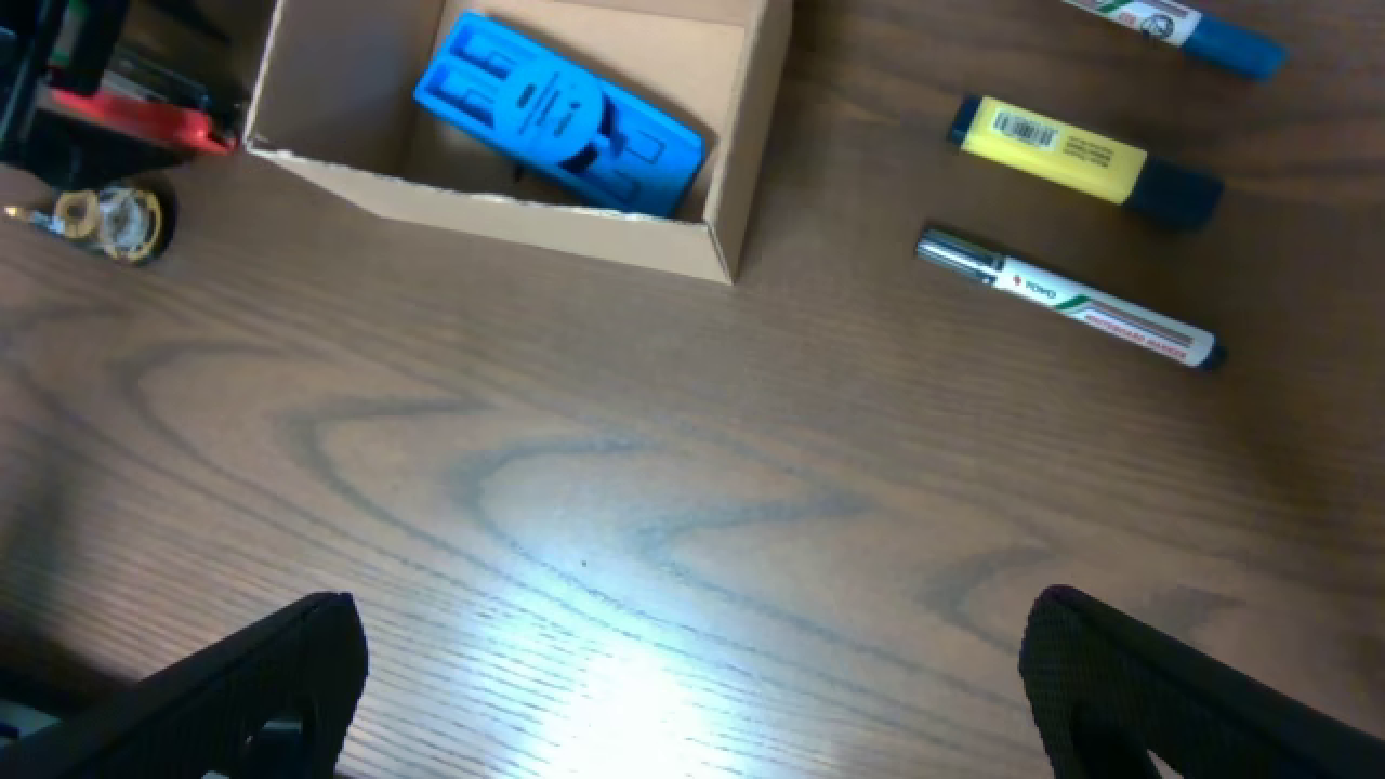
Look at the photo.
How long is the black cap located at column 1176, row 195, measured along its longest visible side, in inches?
around 1.3 in
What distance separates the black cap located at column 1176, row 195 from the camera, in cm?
I'd estimate 30.1 cm.
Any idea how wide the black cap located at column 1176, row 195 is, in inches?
Close to 0.9 in.
